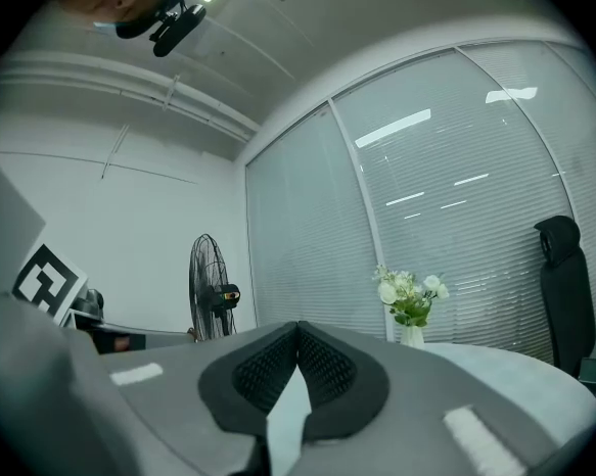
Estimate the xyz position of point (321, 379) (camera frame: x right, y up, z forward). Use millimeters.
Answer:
(13, -79, 67)

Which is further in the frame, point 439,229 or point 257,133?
point 257,133

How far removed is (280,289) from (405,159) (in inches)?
44.25

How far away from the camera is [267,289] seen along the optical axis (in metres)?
1.19

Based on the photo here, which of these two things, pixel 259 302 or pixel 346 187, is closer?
pixel 346 187

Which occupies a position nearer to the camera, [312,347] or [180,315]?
[312,347]

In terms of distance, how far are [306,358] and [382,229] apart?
751mm

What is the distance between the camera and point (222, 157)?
5.668 ft

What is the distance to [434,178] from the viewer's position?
55.6 cm

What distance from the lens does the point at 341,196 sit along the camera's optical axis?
866mm

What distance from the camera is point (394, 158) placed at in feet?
2.25

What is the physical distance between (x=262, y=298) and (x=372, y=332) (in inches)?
34.89

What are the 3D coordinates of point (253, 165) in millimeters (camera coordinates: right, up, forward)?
(-477, 770, 1538)

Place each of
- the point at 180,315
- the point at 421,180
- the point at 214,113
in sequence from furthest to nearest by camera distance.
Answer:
the point at 214,113, the point at 180,315, the point at 421,180

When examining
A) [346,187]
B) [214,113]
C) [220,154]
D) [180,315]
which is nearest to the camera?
[346,187]

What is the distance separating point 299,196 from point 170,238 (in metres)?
1.13

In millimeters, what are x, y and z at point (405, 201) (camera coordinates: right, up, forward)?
(510, 177, 644)

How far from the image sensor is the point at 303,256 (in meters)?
1.00

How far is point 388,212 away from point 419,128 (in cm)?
51.0

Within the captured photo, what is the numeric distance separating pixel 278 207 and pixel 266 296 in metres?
0.72

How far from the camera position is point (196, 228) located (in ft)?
4.26

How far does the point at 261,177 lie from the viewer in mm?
1411

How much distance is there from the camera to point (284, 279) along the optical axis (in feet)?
3.56
